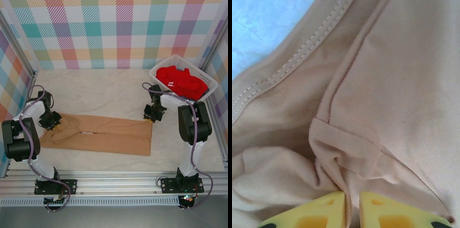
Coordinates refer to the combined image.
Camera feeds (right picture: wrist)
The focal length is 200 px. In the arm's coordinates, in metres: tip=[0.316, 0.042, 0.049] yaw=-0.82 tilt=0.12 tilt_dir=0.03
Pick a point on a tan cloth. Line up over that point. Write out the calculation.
Tan cloth: pixel (421, 77)
Where the gripper would land: (349, 182)
Error right in the picture ~ 0.036 m
Error up in the picture ~ 0.052 m
Picture right, in the arm's axes = (cos(yaw), sin(yaw)) = (cos(-0.82), sin(-0.82)) = (0.682, -0.731)
Picture up, in the arm's axes = (-sin(yaw), cos(yaw)) = (0.731, 0.682)
Move = error right * picture right + error up * picture up = 0.036 * (0.682, -0.731) + 0.052 * (0.731, 0.682) = (0.063, 0.009) m
Goal = tip + move = (0.316, 0.042) + (0.063, 0.009) = (0.379, 0.051) m
Length of the move = sqrt(0.063**2 + 0.009**2) = 0.064 m
Already lined up (within 0.02 m)? 0.064 >= 0.02, so no
